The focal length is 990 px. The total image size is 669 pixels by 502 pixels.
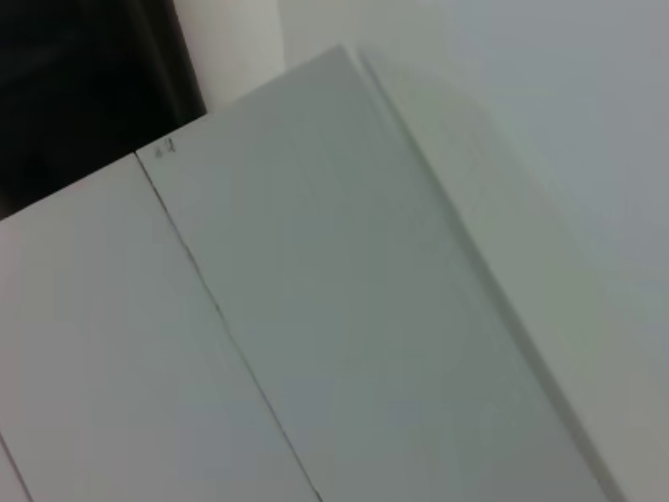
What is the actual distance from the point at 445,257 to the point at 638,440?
450mm

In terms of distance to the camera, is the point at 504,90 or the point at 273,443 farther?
the point at 273,443

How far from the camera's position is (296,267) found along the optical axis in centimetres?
152.6

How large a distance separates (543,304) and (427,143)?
1.070 feet

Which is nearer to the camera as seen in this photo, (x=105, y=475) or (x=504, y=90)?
(x=504, y=90)

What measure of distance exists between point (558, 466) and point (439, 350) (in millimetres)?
243

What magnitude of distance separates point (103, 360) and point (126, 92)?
3.44m

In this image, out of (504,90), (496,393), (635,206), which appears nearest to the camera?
(635,206)

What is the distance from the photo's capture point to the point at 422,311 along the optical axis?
1.49m

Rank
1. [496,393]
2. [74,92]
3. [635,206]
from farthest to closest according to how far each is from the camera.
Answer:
[74,92] → [496,393] → [635,206]

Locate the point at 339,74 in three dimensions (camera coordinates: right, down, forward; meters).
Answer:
(0.009, -0.281, 1.598)

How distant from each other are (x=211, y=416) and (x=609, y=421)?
0.59 metres

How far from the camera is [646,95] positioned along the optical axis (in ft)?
2.43

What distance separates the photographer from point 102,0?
445.4 centimetres

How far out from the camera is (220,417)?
4.862 ft

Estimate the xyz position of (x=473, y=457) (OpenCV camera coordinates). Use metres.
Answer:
(0.203, 0.302, 1.426)

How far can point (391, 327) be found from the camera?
1.49m

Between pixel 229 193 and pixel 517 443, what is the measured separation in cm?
58.7

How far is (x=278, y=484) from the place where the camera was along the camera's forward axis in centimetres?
144.9

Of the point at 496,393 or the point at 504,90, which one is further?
the point at 496,393

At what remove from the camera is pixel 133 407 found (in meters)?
1.50

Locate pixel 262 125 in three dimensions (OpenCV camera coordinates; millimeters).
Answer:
(-113, -199, 1592)

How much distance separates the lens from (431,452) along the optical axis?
143.6 cm
